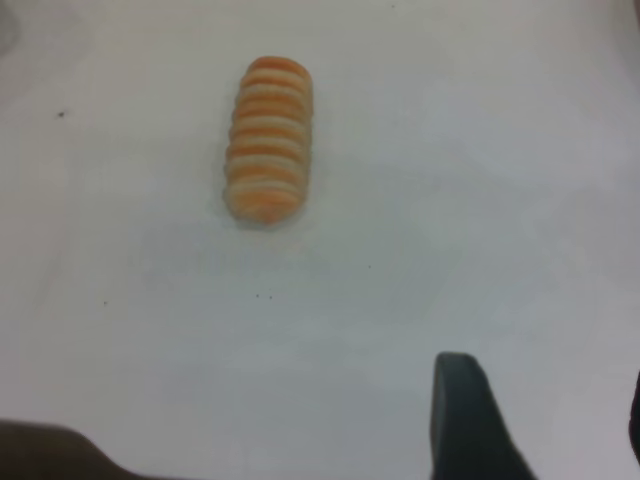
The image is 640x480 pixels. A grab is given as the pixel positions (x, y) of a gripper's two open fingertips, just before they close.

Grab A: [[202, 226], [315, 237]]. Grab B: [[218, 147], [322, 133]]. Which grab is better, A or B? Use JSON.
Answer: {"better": "B", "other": "slips"}

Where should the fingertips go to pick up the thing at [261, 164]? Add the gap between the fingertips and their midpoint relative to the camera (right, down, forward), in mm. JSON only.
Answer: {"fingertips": [[217, 140], [323, 151]], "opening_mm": 87, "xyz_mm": [-36, -81, 496]}

